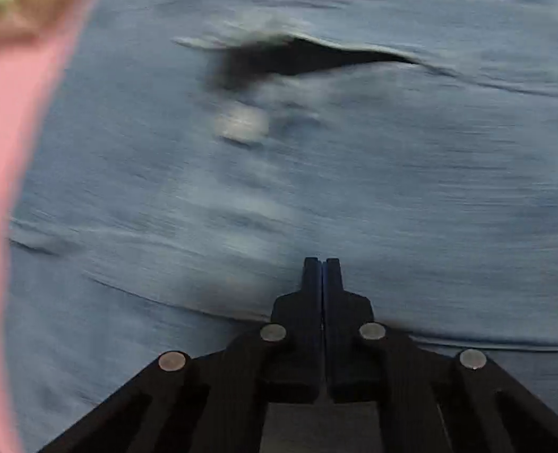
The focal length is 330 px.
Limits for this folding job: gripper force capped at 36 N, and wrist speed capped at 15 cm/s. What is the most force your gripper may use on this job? Your gripper force is capped at 36 N for this job.
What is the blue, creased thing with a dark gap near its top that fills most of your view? A piece of blue fabric, probably denim
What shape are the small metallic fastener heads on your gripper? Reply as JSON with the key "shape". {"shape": "round"}
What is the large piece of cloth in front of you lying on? The blue cloth is lying on a pink surface.
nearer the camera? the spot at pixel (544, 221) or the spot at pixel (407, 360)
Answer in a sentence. The spot at pixel (407, 360) is in front.
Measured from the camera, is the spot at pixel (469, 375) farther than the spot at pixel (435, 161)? nope
